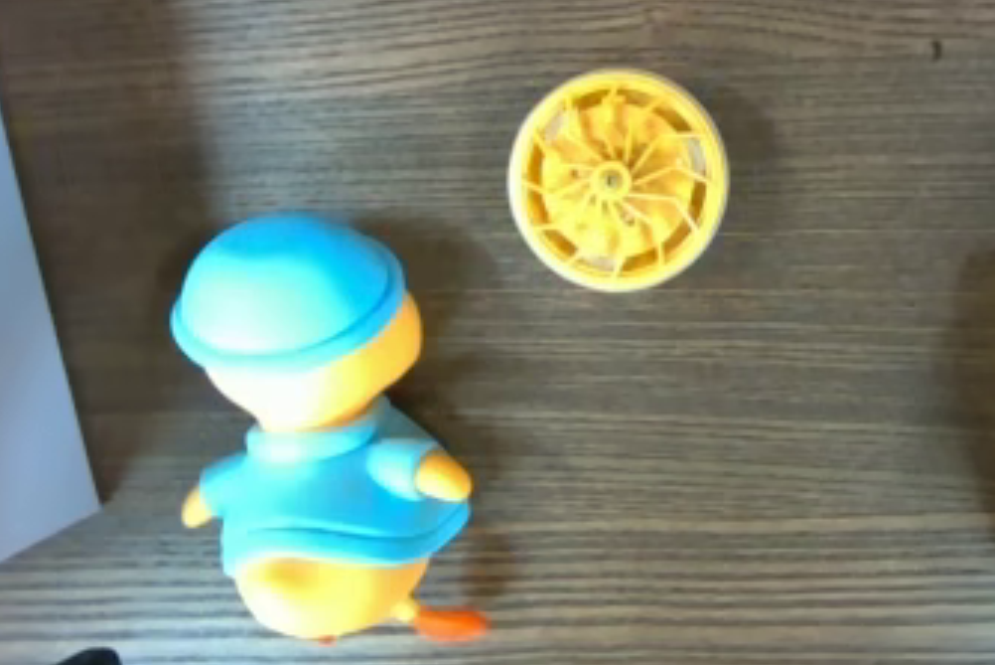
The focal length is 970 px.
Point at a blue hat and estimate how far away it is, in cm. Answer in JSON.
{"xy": [293, 284], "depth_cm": 21.5}
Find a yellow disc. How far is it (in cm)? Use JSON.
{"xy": [618, 156], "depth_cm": 22.5}
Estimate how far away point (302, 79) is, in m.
0.253
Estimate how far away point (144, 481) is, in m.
0.275
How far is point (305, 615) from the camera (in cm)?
22.8
